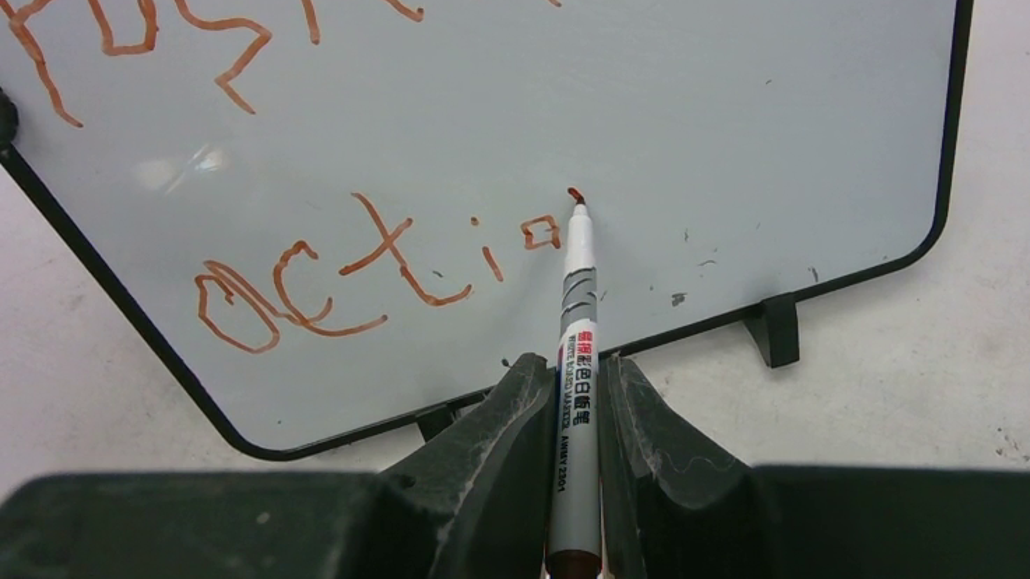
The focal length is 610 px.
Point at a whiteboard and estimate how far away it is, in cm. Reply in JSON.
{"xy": [331, 147], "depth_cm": 18.3}
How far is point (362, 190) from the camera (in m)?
0.192
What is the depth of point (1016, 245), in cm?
28.1
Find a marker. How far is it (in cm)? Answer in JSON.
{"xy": [573, 532], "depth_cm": 10.0}
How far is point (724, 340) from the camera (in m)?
0.271
